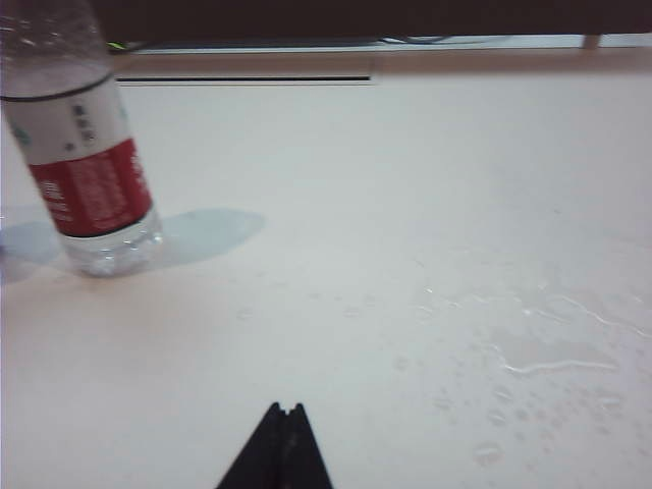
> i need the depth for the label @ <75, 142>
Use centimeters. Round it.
26 cm.
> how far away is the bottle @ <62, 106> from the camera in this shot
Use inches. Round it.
10 in.
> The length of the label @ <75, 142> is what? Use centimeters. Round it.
9 cm.
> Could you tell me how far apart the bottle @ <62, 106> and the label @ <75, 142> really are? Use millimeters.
21 mm.
